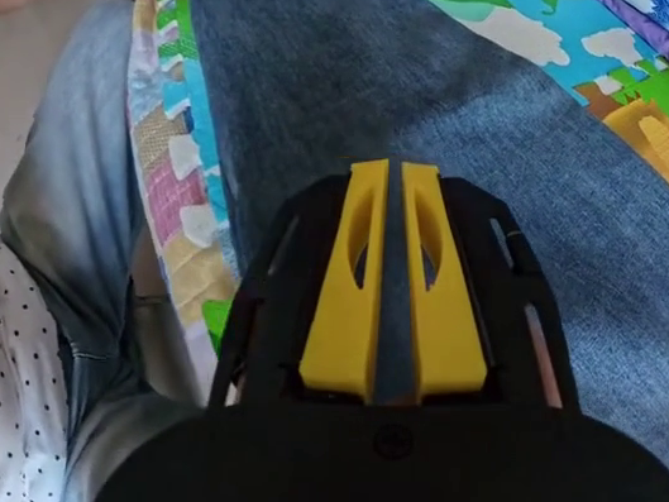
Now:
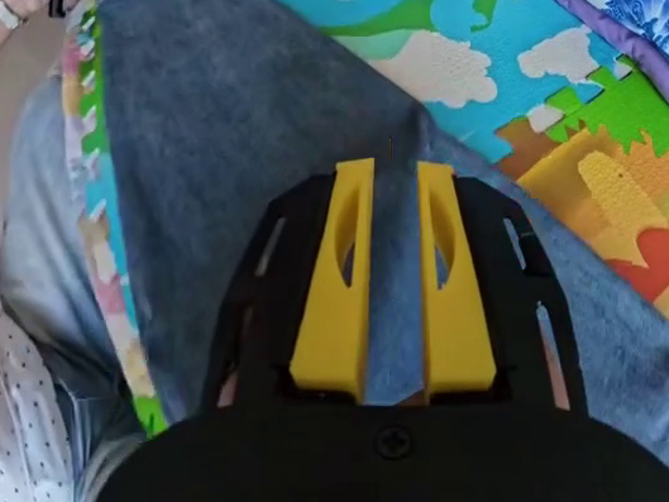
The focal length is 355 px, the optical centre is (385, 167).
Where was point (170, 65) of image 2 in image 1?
out of view
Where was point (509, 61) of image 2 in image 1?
[575, 41]
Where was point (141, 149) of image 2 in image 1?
[240, 54]
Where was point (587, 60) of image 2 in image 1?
[634, 52]
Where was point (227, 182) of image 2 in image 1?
[344, 86]
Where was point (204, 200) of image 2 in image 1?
[319, 98]
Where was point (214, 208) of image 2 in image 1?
[331, 105]
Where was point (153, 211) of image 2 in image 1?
[256, 105]
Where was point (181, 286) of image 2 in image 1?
[291, 172]
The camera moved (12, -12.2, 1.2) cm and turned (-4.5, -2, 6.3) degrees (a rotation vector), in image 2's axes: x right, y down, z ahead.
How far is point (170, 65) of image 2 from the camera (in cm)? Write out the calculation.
Same point in image 1: out of view, so can't triangulate
Depth ≈ 42.5 cm
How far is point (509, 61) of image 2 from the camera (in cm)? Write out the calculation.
Same point in image 1: (575, 41)
Lens distortion: too large to triangulate
Depth ≈ 44.3 cm
